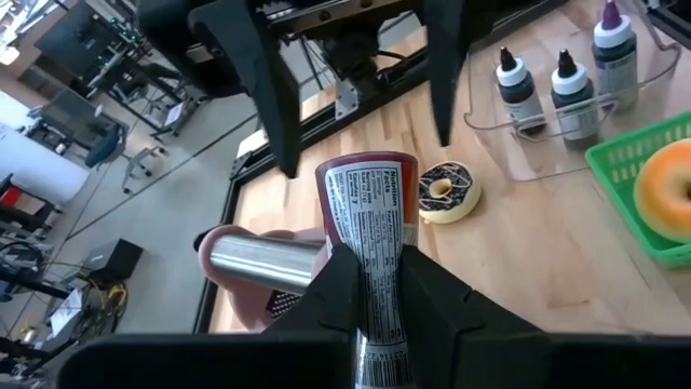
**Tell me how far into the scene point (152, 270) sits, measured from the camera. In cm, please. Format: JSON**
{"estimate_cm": 280.0}

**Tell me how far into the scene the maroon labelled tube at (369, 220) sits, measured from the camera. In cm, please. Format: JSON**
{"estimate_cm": 9.9}

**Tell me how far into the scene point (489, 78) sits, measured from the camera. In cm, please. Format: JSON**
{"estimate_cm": 52.1}

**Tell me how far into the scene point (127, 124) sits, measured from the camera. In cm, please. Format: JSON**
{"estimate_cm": 420.0}

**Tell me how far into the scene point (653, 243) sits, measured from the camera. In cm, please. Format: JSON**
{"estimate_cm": 28.0}

